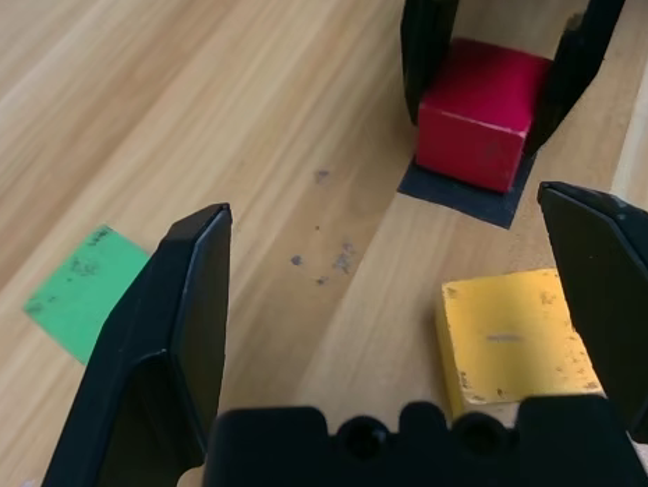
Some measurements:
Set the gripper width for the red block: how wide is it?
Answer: 4.2 cm.
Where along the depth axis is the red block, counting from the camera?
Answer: 20.7 cm.
